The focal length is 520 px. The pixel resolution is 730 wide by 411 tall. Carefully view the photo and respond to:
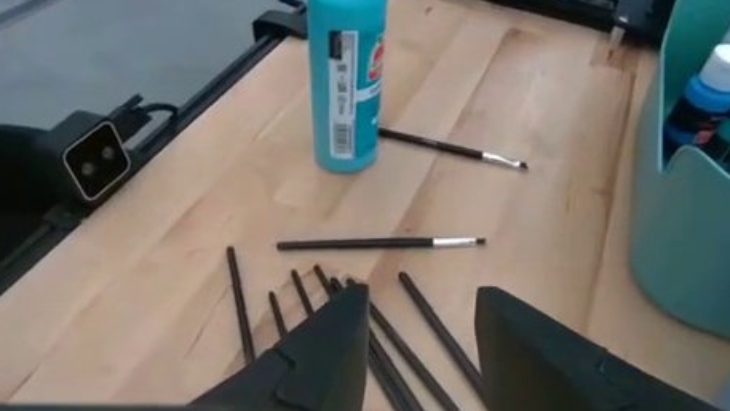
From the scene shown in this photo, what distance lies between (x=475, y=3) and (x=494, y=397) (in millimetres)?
575

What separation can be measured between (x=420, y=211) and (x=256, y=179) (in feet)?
0.409

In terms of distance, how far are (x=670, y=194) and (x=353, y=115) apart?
19.5cm

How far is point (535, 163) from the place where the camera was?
1.354 ft

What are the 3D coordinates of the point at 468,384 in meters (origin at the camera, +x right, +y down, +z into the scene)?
(0.059, 0.101, 0.286)

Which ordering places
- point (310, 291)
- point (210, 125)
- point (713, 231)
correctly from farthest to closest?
point (210, 125) > point (310, 291) > point (713, 231)

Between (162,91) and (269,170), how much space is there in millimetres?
1591

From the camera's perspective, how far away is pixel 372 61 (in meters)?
0.325

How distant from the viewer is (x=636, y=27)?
527 millimetres

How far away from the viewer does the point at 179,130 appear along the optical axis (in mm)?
426

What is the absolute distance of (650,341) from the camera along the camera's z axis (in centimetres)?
30.7

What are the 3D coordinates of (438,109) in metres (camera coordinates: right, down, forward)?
(0.065, -0.084, 0.456)

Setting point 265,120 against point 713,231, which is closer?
point 713,231

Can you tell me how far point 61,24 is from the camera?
6.831ft

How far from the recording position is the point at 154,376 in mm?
286

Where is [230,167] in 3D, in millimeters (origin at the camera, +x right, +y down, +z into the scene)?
(-102, -29, 399)

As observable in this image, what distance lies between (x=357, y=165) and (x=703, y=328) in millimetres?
253

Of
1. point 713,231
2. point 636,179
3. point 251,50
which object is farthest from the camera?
point 251,50

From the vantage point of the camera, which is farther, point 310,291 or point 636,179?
point 636,179

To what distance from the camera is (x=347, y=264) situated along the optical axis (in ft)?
1.117

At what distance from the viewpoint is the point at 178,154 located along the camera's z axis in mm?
407

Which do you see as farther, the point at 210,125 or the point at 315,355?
the point at 210,125
